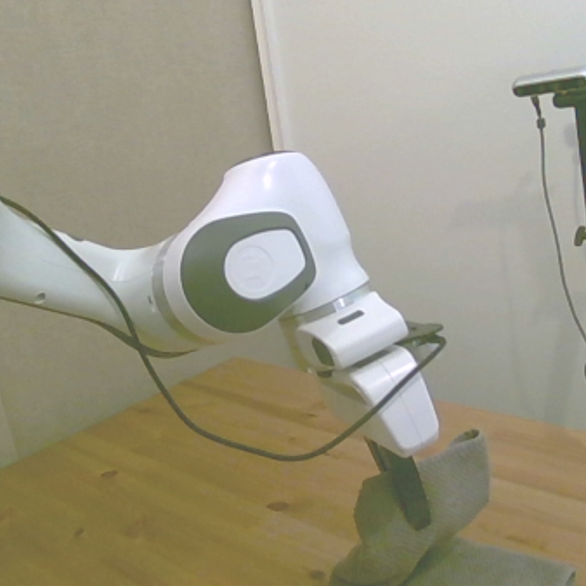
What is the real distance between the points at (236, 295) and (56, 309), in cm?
15.5
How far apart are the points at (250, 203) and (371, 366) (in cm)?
15.6
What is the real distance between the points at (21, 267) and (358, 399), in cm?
27.8
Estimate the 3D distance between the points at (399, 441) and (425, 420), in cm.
2.5
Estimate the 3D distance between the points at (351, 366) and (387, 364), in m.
0.03
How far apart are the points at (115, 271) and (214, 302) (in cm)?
12.8
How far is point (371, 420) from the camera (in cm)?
55.3
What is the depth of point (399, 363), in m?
0.52
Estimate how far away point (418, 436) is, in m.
0.51
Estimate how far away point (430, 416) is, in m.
0.52
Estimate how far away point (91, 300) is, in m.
0.55
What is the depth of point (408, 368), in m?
0.52
